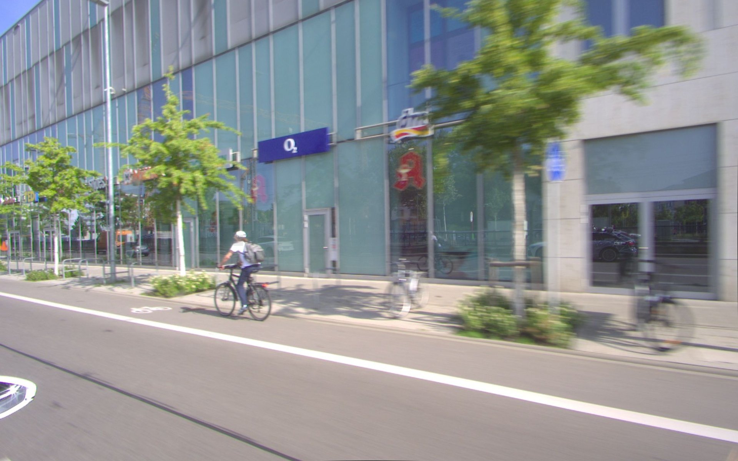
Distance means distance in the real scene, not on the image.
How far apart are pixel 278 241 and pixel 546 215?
9.56m

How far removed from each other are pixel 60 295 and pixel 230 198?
19.0 ft

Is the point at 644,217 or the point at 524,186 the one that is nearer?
the point at 644,217

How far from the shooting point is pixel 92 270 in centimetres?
1937

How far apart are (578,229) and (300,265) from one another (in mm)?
9205

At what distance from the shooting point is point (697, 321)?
648cm

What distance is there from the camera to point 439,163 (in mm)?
6835

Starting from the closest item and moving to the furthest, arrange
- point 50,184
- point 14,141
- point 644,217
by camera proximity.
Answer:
point 644,217 → point 50,184 → point 14,141

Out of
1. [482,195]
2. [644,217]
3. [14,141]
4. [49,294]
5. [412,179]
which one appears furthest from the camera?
[412,179]

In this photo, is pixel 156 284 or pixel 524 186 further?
pixel 524 186

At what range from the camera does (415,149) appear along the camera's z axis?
24.1 feet

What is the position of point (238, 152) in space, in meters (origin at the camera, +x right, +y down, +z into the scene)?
(-5.47, -3.42, 15.78)

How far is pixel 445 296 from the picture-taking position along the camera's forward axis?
30.7 feet

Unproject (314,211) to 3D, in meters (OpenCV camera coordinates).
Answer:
(-1.98, -0.93, 13.70)

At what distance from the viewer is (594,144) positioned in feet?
29.5

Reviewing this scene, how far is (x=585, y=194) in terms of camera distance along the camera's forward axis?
9.09 meters

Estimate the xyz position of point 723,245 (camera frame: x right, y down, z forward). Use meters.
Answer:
(7.25, 0.15, 7.73)

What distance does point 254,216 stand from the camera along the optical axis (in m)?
20.4

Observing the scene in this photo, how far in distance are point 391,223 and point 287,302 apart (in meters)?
4.42

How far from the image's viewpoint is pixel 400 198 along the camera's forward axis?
69304 mm

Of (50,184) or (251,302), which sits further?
(50,184)

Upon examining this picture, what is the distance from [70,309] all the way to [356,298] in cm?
682

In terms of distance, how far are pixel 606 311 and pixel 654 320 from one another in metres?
1.81
